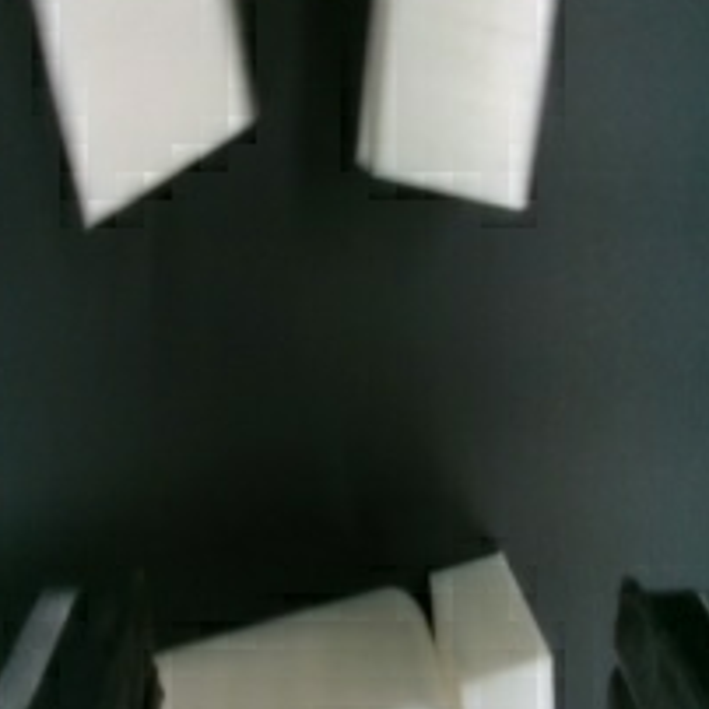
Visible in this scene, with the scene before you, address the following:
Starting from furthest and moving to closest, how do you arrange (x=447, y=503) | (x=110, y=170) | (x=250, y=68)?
(x=447, y=503), (x=250, y=68), (x=110, y=170)

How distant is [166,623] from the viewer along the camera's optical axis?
145 mm

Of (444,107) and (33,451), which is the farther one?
(33,451)

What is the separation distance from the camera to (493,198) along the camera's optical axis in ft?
0.360

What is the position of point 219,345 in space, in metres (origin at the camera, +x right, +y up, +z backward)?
(-0.034, 0.001, -0.138)

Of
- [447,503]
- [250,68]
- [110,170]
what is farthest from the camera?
[447,503]

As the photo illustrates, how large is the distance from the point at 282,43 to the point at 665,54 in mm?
96

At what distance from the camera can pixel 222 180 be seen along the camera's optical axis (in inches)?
5.22

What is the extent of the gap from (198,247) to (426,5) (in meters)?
0.064

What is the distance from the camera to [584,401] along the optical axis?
15.1cm

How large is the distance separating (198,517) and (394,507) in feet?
0.168

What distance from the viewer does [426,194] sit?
0.139m

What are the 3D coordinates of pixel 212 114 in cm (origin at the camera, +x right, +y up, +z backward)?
(-2.6, 2.5, -10.2)

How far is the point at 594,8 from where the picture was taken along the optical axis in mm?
137

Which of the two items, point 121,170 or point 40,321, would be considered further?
point 40,321

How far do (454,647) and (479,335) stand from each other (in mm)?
45

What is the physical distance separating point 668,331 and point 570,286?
2.9 centimetres

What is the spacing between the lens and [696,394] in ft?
0.507

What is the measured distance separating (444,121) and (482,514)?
0.227ft

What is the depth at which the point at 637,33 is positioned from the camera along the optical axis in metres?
0.139

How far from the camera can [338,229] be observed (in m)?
0.137

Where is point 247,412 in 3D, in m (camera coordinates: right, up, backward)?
(-0.027, -0.008, -0.141)

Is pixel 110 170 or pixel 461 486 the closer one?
pixel 110 170
